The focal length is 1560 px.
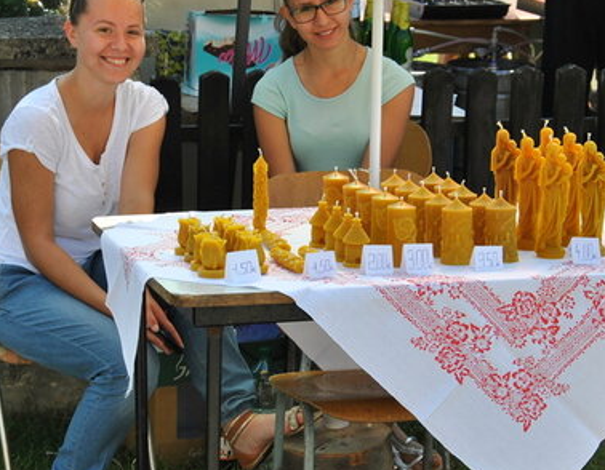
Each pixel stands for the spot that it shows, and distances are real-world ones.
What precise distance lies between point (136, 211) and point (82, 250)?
19 cm

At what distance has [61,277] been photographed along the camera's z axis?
13.2 feet

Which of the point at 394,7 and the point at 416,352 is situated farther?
the point at 394,7

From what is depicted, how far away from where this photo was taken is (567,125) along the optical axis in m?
5.10

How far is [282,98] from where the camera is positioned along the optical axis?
4.52 metres

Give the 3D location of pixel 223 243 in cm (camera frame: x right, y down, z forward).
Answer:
(-16, 2, 322)

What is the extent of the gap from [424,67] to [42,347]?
10.7 ft

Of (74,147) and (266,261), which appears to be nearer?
(266,261)

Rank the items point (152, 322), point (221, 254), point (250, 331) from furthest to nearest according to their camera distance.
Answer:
point (250, 331)
point (152, 322)
point (221, 254)

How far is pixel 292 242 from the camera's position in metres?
3.65

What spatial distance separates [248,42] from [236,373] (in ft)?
5.01

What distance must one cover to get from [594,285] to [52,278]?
4.83 feet

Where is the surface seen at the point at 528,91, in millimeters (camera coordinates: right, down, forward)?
(737, -466, 5071)

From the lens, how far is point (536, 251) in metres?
3.43

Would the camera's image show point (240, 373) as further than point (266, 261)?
Yes

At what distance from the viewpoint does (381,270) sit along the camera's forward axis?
328cm

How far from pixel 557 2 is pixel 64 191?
3.59 metres

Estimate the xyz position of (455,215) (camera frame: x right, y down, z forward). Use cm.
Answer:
(32, -4, 331)

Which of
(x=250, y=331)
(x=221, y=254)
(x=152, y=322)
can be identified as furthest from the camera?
(x=250, y=331)

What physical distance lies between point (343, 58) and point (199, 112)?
554 mm

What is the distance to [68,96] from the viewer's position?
4.16 m

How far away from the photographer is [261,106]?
14.8 feet

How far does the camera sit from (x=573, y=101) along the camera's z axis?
5.10 meters
